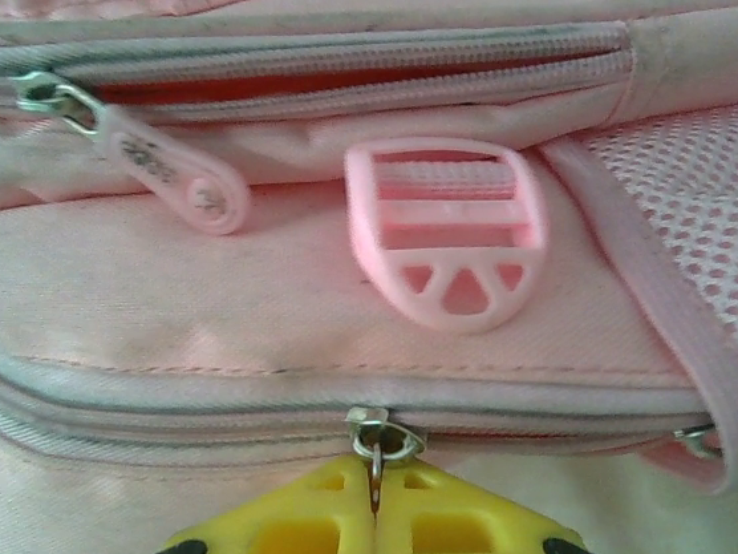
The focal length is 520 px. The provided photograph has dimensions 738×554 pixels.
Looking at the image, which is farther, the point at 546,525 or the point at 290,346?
the point at 290,346

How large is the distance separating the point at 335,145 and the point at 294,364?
42 millimetres

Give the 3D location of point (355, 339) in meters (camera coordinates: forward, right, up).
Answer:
(0.092, -0.002, -0.011)

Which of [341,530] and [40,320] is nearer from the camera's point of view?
[341,530]

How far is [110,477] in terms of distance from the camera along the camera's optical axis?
100 millimetres

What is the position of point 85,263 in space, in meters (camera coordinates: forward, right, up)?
(0.100, -0.055, 0.003)

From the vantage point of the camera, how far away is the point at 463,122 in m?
0.103

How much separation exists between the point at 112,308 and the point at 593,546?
0.546ft

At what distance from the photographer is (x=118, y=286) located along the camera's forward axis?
0.097 meters

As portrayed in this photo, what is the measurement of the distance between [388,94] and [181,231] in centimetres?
4.8

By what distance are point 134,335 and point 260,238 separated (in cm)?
2.9

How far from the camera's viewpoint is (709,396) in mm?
83

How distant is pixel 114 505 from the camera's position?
0.103m

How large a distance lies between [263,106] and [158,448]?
67 mm

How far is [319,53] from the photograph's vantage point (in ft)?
0.310

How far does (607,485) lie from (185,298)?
0.524 feet

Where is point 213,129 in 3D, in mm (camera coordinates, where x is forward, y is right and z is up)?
(100, -30, 28)

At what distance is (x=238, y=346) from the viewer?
0.091 metres

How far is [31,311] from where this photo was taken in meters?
0.096

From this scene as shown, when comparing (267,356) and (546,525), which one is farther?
(267,356)

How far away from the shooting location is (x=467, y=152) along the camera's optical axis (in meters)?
0.101
